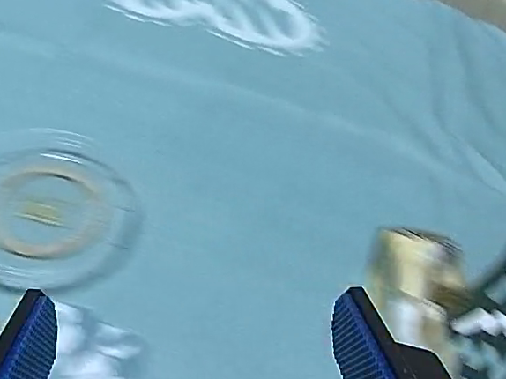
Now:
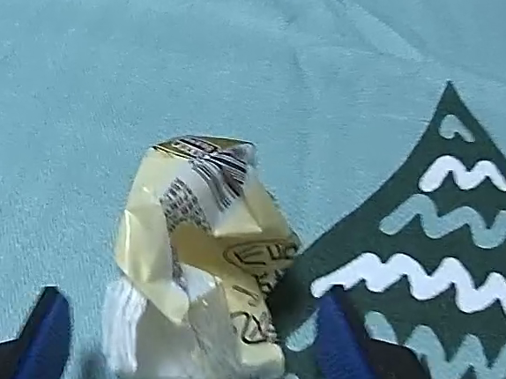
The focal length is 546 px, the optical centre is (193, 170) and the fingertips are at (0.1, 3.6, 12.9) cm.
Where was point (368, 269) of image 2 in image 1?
[481, 317]
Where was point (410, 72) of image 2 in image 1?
[504, 199]
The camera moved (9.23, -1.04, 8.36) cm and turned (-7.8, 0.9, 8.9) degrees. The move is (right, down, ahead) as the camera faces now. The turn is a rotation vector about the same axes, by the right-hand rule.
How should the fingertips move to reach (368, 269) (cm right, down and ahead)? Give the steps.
Same point in image 1: (481, 317)
Lens distortion: too large to triangulate
Depth ≈ 15.2 cm
Right of the camera ≈ 5.1 cm
Down from the camera ≈ 2.9 cm
Offset = (right, down, depth) - fingertips = (5.1, 2.9, 15.2) - (0.1, 3.6, 12.9) = (5.0, -0.7, 2.3) cm
Between the fingers? no
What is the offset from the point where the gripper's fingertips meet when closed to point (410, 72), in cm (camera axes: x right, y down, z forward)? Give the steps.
Same point in image 1: (504, 199)
Lens distortion: too large to triangulate
Depth ≈ 20.8 cm
Right of the camera ≈ 8.9 cm
Down from the camera ≈ -4.0 cm
Offset = (right, down, depth) - fingertips = (8.9, -4.0, 20.8) - (0.1, 3.6, 12.9) = (8.8, -7.6, 7.9) cm
Between the fingers? no
